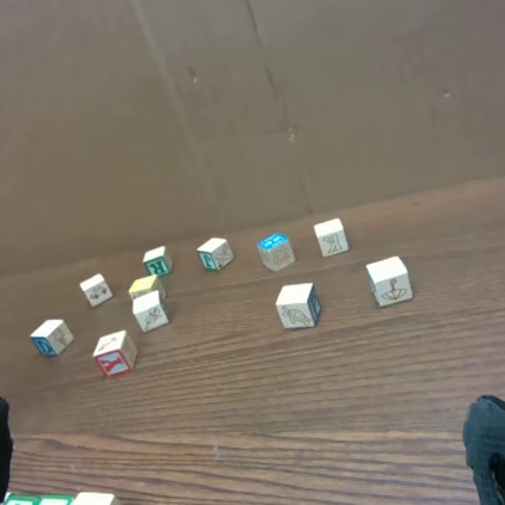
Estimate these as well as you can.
Any idea how wide the pale block located at <387, 272> is? [mm]
Looks like 33 mm.
Give me the range from the camera to the pale block located at <387, 272>. [mm]
That's 396 mm.
